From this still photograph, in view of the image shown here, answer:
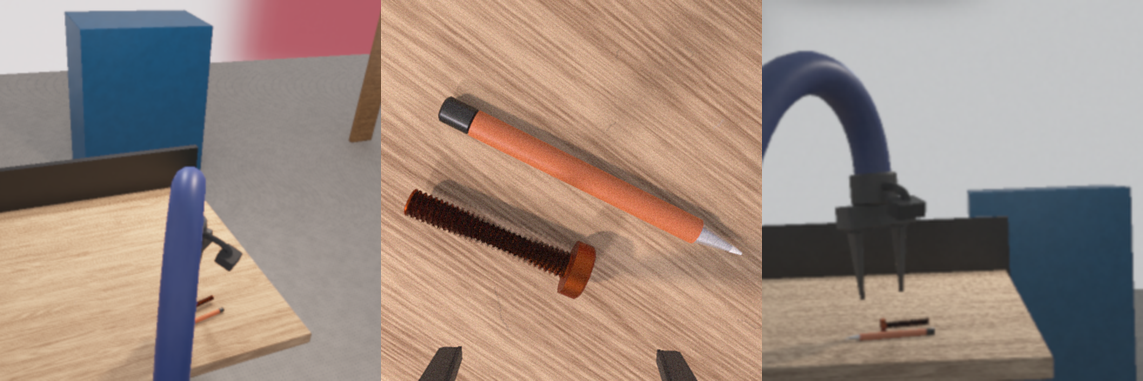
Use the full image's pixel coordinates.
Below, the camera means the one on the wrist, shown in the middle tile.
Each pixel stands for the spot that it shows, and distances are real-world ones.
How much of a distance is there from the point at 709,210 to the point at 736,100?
1.78 inches

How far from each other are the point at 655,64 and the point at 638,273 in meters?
0.087

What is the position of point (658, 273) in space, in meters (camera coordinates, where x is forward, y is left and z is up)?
(0.198, -0.037, -0.036)

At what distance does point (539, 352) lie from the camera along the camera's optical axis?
209 mm

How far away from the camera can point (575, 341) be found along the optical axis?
0.680 ft

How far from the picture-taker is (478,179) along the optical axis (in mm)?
188

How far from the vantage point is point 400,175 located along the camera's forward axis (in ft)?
0.617

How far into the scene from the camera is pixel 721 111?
18.0 cm

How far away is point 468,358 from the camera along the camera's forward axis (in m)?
0.210

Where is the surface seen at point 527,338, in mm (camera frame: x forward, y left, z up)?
(207, 20, -68)

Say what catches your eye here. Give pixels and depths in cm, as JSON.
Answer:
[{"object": "pen", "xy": [579, 174], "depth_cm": 17.6}, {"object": "bolt", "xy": [538, 254], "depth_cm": 18.0}]

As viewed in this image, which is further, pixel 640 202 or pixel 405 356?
pixel 405 356

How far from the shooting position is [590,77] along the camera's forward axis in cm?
17.7

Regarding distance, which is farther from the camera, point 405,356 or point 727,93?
point 405,356

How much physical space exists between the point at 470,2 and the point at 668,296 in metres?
0.145

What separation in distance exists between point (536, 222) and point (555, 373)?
0.244 ft

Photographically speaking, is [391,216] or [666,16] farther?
[391,216]

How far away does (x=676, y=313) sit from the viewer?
0.666 feet
